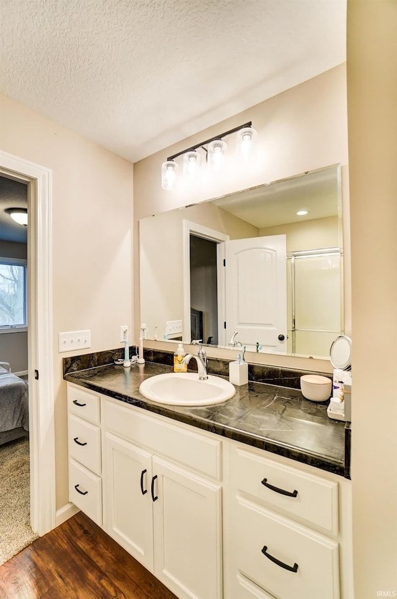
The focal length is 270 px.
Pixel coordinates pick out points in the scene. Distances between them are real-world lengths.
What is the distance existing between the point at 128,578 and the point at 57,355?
1178 mm

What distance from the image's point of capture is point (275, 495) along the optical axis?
86 centimetres

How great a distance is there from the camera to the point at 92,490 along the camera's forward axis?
1493 mm

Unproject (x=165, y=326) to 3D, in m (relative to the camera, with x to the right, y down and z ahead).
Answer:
(-0.24, 0.20, 1.92)

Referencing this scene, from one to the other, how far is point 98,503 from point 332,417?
4.35 ft

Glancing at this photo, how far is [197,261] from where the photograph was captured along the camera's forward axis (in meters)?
1.76

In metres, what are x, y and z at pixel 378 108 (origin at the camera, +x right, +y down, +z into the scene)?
(0.31, -0.33, 0.46)

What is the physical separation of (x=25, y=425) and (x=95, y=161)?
235 cm

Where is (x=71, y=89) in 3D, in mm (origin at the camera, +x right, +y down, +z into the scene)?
(-652, -1077, 1374)

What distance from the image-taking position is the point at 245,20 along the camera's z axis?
104cm

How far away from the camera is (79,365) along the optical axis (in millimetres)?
1721

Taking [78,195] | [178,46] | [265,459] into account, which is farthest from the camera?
[78,195]

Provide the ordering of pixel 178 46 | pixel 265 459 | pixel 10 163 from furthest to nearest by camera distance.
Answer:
pixel 10 163 → pixel 178 46 → pixel 265 459

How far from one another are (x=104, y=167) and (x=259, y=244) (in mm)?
1255

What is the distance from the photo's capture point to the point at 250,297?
1.52 m

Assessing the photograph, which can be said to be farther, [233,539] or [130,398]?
[130,398]

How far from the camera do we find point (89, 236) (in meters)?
1.80

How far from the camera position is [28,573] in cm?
131

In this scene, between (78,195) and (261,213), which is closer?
(261,213)

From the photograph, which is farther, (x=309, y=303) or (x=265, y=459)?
(x=309, y=303)

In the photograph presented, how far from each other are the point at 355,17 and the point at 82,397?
1777 mm

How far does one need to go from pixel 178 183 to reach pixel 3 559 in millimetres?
2334

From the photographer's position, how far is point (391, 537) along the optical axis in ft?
1.47
